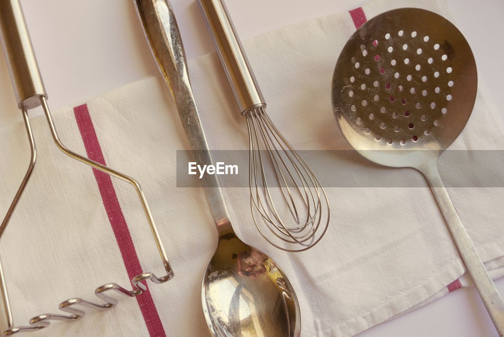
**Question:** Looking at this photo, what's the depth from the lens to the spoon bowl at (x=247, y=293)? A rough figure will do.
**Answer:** 0.40 meters.

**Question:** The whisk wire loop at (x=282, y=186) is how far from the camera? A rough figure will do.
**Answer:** 0.42 meters.

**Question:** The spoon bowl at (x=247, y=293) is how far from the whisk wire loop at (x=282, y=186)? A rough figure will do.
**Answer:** 0.08 meters.

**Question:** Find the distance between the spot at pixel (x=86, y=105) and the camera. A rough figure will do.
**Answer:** 0.42 meters.

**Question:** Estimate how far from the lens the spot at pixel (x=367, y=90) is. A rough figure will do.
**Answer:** 0.42 meters.

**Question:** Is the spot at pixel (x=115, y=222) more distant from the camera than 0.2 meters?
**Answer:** Yes.

